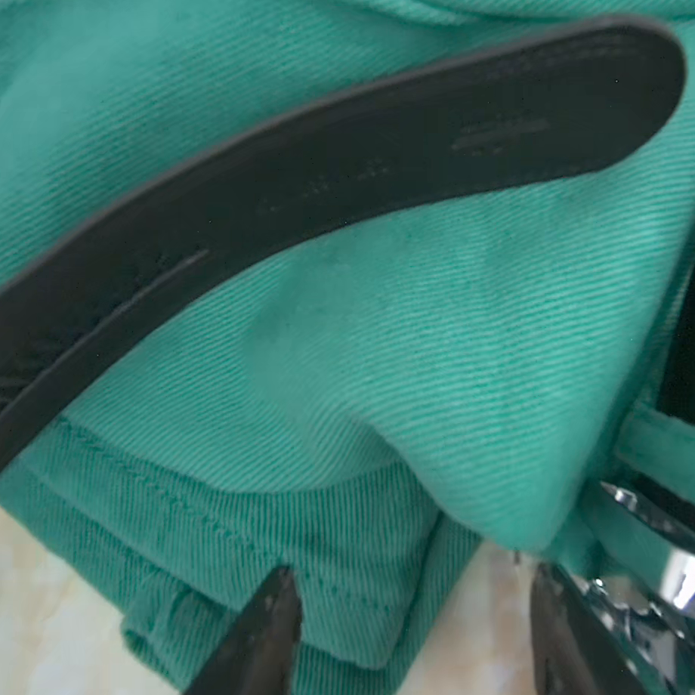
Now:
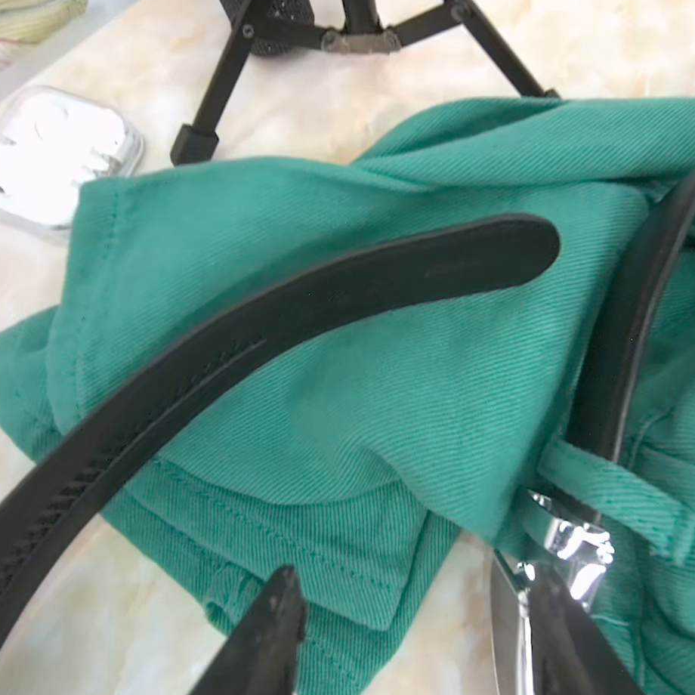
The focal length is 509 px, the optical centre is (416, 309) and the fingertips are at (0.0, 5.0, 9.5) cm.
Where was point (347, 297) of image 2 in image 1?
[330, 184]
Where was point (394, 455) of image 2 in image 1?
[401, 430]
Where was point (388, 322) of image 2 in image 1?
[391, 229]
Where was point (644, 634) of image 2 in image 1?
out of view
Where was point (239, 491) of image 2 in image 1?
[175, 469]
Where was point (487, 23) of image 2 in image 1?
out of view
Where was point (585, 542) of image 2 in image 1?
out of view
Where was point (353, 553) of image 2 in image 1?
[337, 560]
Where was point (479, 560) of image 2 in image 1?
[513, 567]
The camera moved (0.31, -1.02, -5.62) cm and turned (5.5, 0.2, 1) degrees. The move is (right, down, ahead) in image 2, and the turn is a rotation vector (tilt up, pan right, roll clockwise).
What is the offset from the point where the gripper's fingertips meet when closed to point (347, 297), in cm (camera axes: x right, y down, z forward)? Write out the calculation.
In image 1: (330, 184)
Lens distortion: small
Corrected for the turn = (330, 184) rotated by (-5.5, -0.2, -1) degrees = (328, 236)
Disparity in y = 236 - 297 = -61 px
Pixels from centre = 236 - 309 = -73 px
Depth = (focal length * move down - pixels from centre * move ahead) / disparity = (509 * (-1.02) - (-73) * (-5.62)) / (-61) = (-519.18 - 410.26) / (-61) = -929.44 / (-61) = 15.2 cm
Right of the camera = (x - centre x) * depth / focal length = (347 - 416) * 15.2 / 509 = -2.1 cm
Down from the camera = (y - centre y) * depth / focal length = (297 - 309) * 15.2 / 509 = -0.4 cm
Offset = (right, down, depth) - fingertips = (-2.1, -0.4, 15.2) - (0.0, 5.0, 9.5) = (-2.1, -5.4, 5.7) cm
Would closing now pinch that exact spot? no
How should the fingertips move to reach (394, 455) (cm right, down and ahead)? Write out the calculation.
In image 1: (401, 430)
Lens distortion: small, but non-square pixels can throw off triangulation
Depth: about 14.9 cm
Right of the camera: about -0.6 cm
Down from the camera: about 4.0 cm
Offset = (right, down, depth) - fingertips = (-0.6, 4.0, 14.9) - (0.0, 5.0, 9.5) = (-0.6, -1.0, 5.4) cm
Would closing now pinch that exact spot? no
